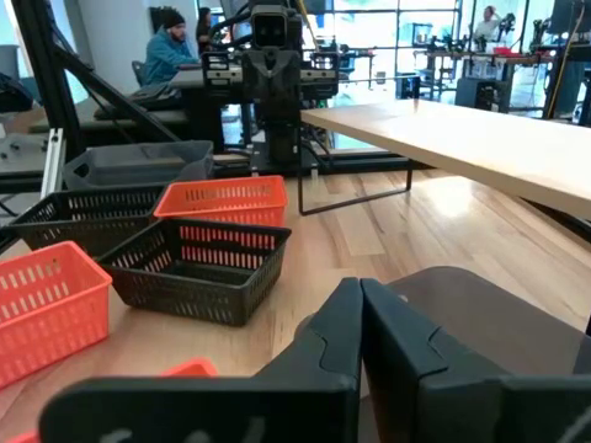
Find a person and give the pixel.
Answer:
[169,55]

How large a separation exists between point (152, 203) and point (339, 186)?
301 millimetres

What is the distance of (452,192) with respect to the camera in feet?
2.076

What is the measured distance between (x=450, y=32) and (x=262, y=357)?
416.4cm

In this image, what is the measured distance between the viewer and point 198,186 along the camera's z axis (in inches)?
20.81

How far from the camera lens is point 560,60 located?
321.8 cm

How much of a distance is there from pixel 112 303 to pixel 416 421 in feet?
1.327

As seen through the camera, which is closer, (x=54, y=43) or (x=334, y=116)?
(x=334, y=116)

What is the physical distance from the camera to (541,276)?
1.325 feet

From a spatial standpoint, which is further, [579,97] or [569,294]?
[579,97]

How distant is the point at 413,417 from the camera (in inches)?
2.34

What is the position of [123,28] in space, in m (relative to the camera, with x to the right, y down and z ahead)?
(-1.609, -1.819, 3.870)

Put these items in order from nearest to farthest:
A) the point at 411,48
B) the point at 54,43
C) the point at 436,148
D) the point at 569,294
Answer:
the point at 436,148
the point at 569,294
the point at 54,43
the point at 411,48

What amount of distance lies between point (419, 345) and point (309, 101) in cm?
53.9

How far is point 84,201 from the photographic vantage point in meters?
0.556

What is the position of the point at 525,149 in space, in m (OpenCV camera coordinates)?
(0.189, -0.059, 0.311)

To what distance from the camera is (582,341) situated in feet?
0.682

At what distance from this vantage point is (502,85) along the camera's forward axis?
12.129 ft
